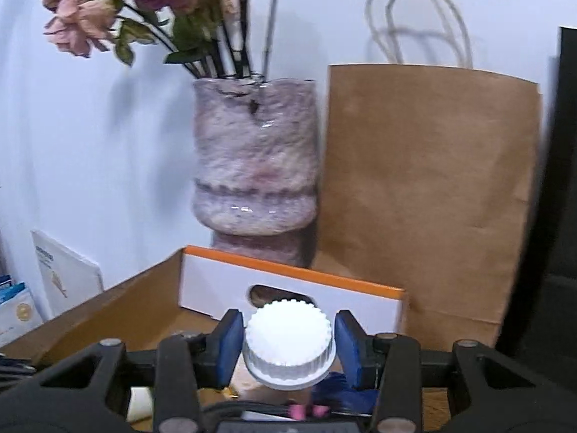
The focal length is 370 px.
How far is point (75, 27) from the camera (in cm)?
26.6
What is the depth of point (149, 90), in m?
0.542
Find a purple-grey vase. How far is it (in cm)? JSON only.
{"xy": [256, 135], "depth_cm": 32.1}
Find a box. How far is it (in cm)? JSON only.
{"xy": [187, 293], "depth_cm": 38.0}
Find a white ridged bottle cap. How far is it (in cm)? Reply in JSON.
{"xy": [289, 347], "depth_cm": 12.5}
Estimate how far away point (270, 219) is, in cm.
34.8
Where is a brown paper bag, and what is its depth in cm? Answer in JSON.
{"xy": [431, 157], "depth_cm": 30.3}
